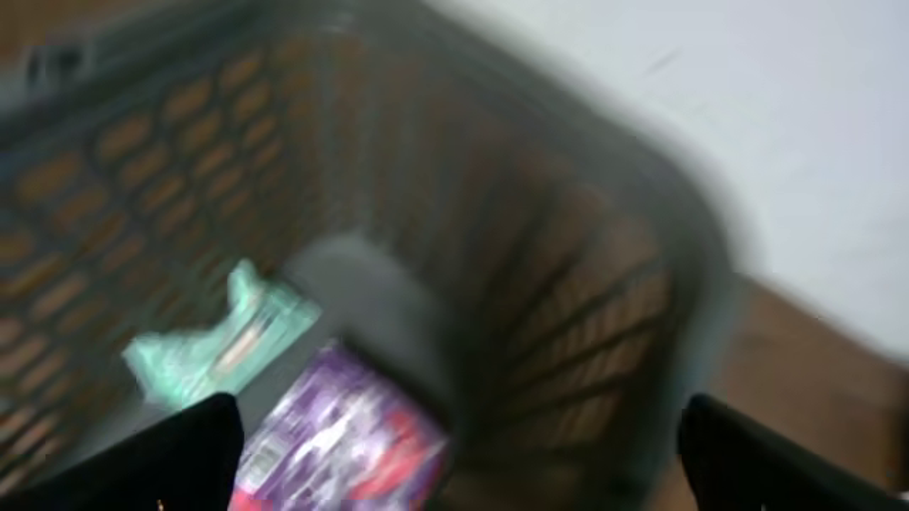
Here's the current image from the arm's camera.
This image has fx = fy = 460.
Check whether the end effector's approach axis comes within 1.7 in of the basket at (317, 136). no
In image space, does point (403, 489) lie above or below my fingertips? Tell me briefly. In the photo, point (403, 489) is below the fingertips.
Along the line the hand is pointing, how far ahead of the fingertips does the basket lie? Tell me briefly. Looks like 10.7 in.
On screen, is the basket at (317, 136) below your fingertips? No.
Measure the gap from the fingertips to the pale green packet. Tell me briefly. 12.4 in.
